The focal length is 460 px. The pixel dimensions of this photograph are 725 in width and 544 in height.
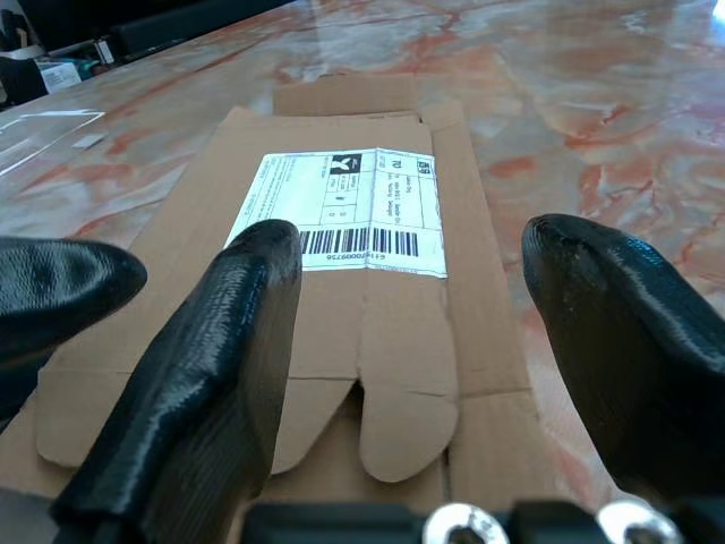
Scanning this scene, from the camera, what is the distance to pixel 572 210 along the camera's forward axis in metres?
0.205

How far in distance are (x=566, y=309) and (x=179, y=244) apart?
0.593ft

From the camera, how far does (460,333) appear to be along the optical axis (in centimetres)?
15.6

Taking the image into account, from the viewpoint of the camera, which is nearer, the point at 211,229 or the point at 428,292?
the point at 428,292

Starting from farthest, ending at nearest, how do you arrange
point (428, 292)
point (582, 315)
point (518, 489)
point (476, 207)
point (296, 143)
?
1. point (296, 143)
2. point (476, 207)
3. point (428, 292)
4. point (518, 489)
5. point (582, 315)

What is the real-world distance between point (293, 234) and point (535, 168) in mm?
182

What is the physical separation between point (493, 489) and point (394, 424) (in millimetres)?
31

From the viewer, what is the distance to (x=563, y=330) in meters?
0.082

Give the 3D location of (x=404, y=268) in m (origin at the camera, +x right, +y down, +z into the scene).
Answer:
(0.018, 0.001, 0.184)

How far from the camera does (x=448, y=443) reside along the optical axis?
4.93 inches

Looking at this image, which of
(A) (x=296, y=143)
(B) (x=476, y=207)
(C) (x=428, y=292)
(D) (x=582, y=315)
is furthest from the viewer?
(A) (x=296, y=143)

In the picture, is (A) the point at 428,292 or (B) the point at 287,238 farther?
(A) the point at 428,292

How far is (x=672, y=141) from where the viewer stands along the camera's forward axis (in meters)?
0.241

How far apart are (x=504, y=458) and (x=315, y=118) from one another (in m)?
0.247

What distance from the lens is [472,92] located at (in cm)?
32.8

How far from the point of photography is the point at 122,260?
0.398ft

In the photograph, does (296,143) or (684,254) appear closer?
(684,254)

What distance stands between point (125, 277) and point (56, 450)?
0.065 metres

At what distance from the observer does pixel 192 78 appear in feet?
1.562

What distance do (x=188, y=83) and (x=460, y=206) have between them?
0.368 metres

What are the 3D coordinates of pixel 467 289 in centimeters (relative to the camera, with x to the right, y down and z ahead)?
(4.0, 0.9, 17.2)

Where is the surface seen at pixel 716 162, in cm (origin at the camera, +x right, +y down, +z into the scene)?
(17.2, -5.0, 22.0)

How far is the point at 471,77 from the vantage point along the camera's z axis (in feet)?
1.158
